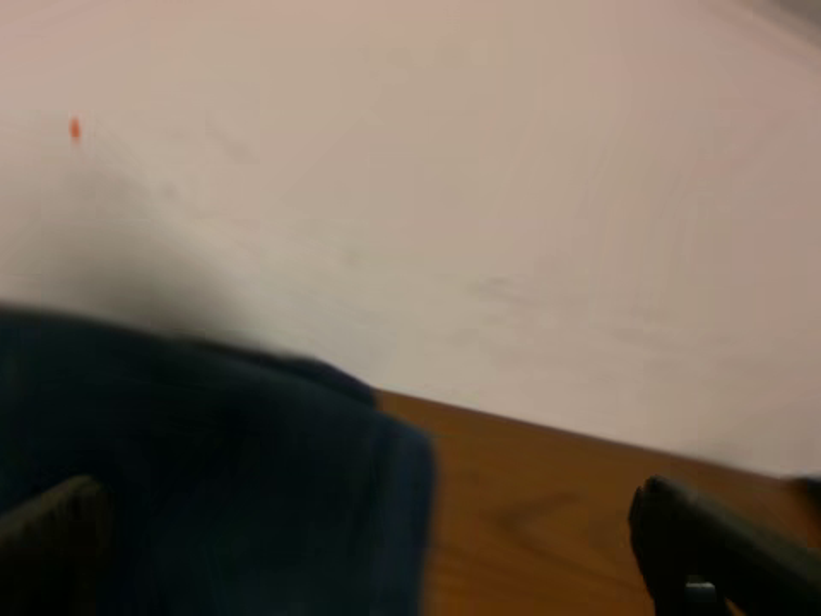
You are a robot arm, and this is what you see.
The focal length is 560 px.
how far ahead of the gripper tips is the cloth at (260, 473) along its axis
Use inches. 6.9in
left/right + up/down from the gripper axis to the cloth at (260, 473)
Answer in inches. Left by 2.6in, down by 6.1in
